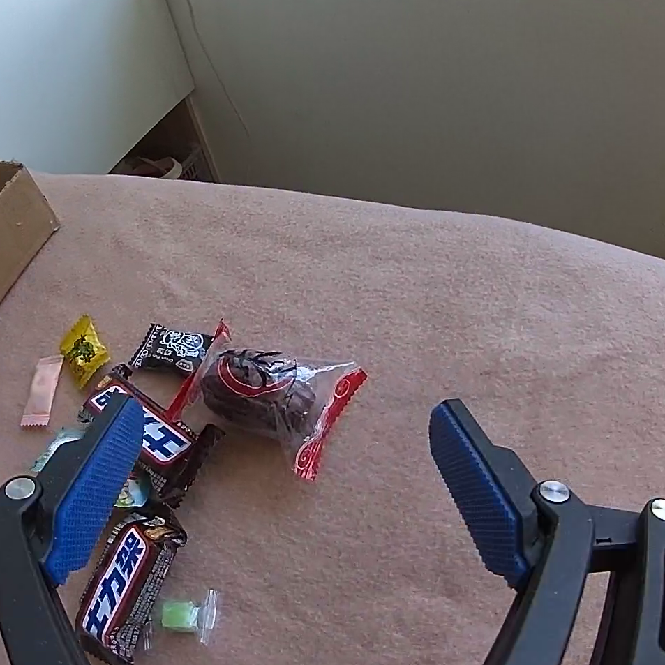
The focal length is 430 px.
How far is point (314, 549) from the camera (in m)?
0.15
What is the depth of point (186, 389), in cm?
18.3
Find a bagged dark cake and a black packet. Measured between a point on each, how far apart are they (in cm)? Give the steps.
Bagged dark cake: pixel (260, 389), depth ~ 16.7 cm
Black packet: pixel (173, 348), depth ~ 21.3 cm
Difference in the image plane ~ 4.8 cm
Depth difference = 21.3 - 16.7 = 4.6 cm
Distance = sqrt(difference in the image plane**2 + depth difference**2) = sqrt(4.8**2 + 4.6**2) = 6.6 cm
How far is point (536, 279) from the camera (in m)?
0.20
